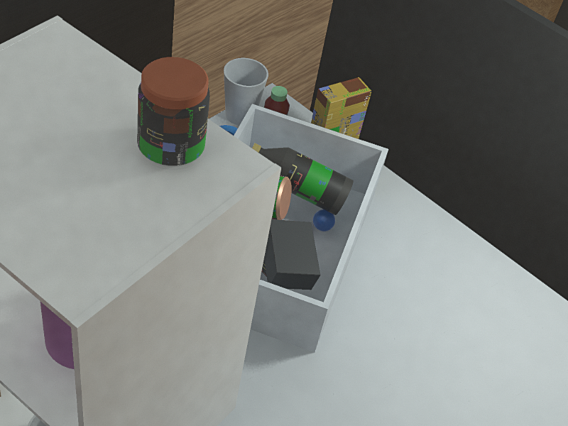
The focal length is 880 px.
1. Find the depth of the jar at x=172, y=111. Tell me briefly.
Close to 0.85 m.
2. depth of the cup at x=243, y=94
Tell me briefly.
1.65 m, roughly.
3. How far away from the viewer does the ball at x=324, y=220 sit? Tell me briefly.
Depth: 1.54 m.
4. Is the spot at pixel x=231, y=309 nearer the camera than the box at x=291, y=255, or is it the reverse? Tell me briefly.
That would be the spot at pixel x=231, y=309.
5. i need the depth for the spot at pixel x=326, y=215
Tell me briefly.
1.54 m or so.
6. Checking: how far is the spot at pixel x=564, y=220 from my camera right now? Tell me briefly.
Roughly 1.68 m.
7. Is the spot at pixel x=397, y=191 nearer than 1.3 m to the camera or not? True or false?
False
